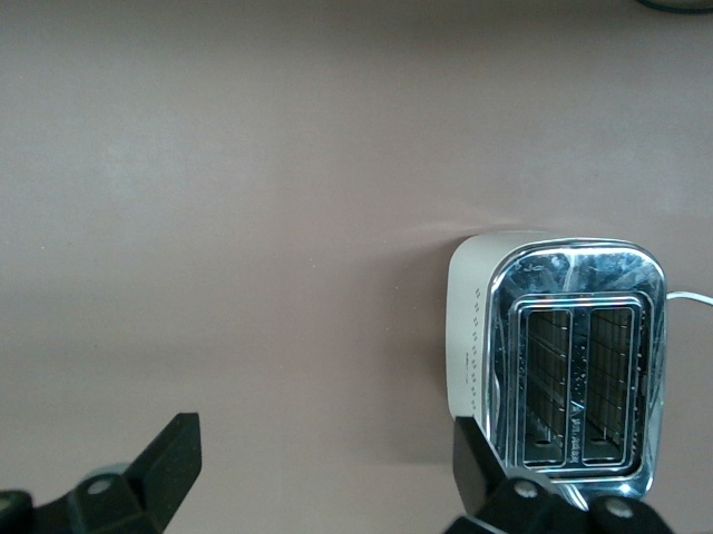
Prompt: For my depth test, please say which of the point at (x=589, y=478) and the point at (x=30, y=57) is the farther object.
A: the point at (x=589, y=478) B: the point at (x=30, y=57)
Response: B

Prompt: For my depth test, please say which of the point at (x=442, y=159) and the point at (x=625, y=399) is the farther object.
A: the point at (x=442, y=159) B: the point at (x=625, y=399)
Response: A

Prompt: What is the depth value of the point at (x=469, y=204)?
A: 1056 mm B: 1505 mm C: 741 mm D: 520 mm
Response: D

